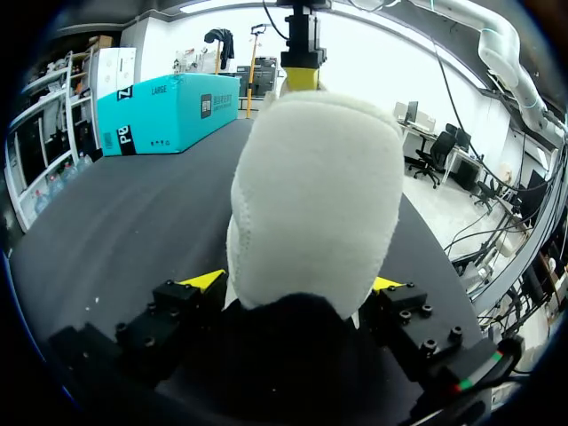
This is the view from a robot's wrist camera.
Looking at the spot at (x=168, y=180) and the spot at (x=429, y=221), what sits nearer the lens is the spot at (x=168, y=180).
Comparing how far the spot at (x=448, y=193) and the spot at (x=441, y=218) are from the camera, the nearer is the spot at (x=441, y=218).
The range from the camera to the spot at (x=392, y=67) is 7 feet.
The estimated distance from the spot at (x=448, y=193) to the spot at (x=392, y=67) is 8 feet.
Looking at the spot at (x=158, y=256) and the spot at (x=422, y=183), the one further back is the spot at (x=422, y=183).
The vector from the spot at (x=441, y=218) to the spot at (x=422, y=183) has a length of 3 feet.
